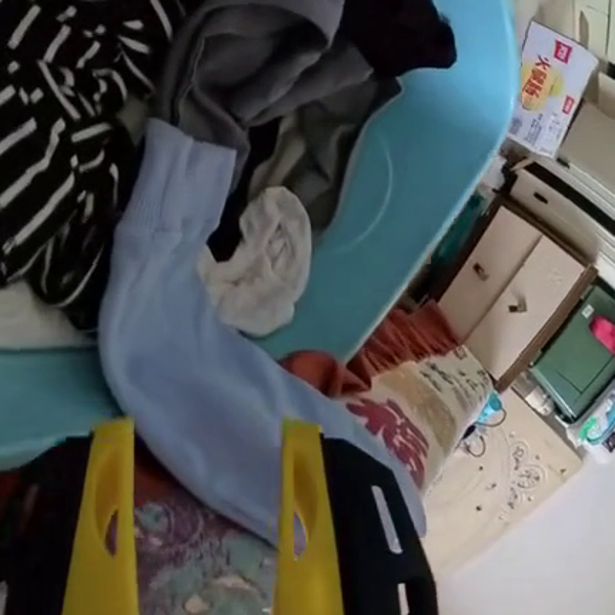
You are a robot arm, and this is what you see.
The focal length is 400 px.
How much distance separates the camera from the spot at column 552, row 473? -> Around 1653 mm.
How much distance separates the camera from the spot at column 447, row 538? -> Around 1807 mm.
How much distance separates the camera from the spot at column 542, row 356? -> Around 1484 mm.
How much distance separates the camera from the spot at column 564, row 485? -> Around 1641 mm.
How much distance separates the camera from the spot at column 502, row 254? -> Around 1360 mm.
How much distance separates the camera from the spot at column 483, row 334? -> Around 1367 mm.
